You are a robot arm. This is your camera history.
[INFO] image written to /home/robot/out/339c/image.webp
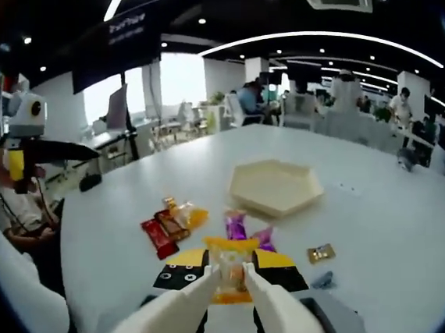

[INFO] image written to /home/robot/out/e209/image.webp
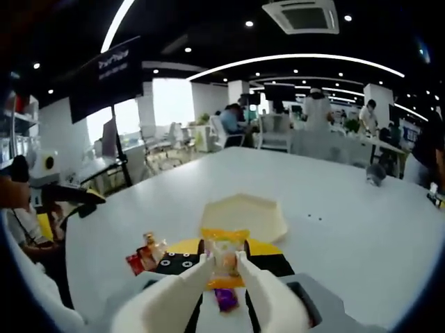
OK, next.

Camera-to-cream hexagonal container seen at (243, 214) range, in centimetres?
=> Approx. 38.5 centimetres.
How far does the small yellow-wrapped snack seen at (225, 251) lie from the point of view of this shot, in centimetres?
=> Approx. 11.2 centimetres.
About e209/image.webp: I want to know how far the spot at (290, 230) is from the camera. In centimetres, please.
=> Approx. 31.3 centimetres.
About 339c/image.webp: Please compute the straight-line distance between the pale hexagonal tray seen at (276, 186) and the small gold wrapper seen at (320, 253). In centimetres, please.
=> Approx. 20.2 centimetres.
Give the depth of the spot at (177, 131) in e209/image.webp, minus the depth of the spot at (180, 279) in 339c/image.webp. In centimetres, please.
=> 393.1 centimetres.
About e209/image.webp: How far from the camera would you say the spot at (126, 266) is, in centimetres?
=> Approx. 22.0 centimetres.
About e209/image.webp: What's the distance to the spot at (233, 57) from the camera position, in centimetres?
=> Approx. 343.8 centimetres.
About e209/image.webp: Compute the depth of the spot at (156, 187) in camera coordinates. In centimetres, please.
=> Approx. 58.0 centimetres.
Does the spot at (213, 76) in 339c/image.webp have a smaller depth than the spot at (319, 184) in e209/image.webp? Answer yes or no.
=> No.
